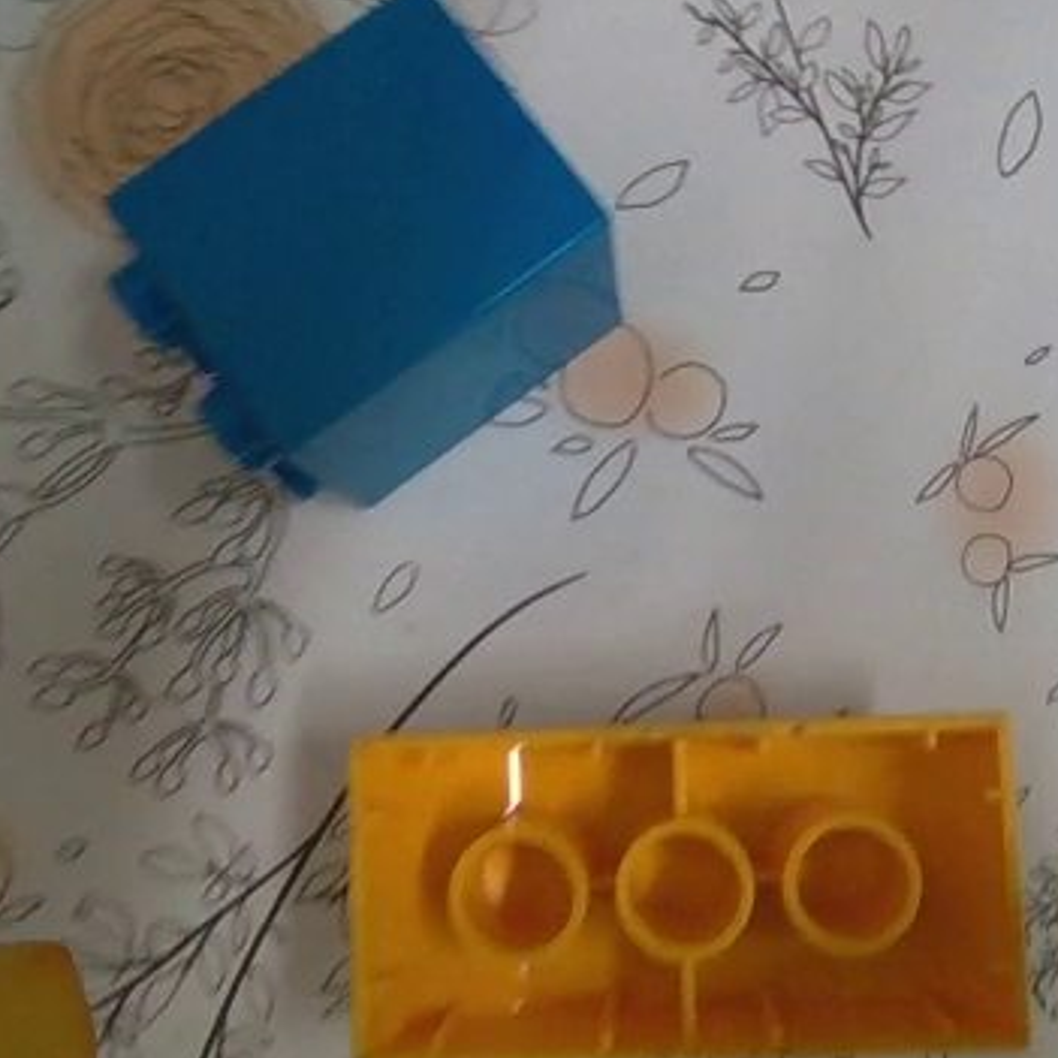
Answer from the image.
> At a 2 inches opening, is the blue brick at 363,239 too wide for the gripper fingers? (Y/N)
N
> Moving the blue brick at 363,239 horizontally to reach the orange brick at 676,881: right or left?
Right
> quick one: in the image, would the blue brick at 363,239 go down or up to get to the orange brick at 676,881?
Down
